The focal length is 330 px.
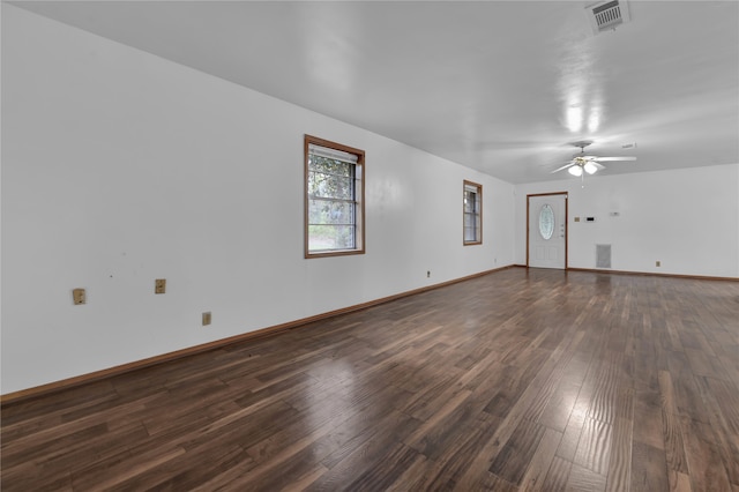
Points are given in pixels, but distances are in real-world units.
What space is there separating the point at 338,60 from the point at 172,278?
7.69 feet

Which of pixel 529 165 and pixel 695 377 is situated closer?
pixel 695 377

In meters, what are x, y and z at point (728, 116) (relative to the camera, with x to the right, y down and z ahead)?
(4.37, -1.58, 3.96)

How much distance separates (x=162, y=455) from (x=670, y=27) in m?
4.10

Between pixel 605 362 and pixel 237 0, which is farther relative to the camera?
pixel 605 362

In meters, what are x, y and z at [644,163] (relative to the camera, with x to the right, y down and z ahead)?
(5.68, -1.70, 6.71)

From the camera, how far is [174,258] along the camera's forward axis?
112 inches

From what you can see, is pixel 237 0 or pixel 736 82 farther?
pixel 736 82

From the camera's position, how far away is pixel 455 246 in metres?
6.82

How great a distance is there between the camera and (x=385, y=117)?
406cm

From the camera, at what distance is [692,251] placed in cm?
723

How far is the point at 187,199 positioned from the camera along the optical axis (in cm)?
291

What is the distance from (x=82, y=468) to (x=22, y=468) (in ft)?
0.94

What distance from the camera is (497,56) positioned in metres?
2.64

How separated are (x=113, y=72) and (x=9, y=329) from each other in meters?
1.97

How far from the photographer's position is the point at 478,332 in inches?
140

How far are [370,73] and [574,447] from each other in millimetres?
3058

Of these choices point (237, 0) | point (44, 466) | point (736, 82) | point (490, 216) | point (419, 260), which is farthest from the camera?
point (490, 216)

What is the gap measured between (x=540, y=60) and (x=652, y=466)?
284 cm

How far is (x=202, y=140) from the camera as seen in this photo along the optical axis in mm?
2996

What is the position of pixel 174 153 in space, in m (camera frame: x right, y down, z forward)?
(-1.69, -0.81, 2.83)

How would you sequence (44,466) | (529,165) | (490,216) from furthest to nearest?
(490,216), (529,165), (44,466)

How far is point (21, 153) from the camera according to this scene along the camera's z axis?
2172 millimetres
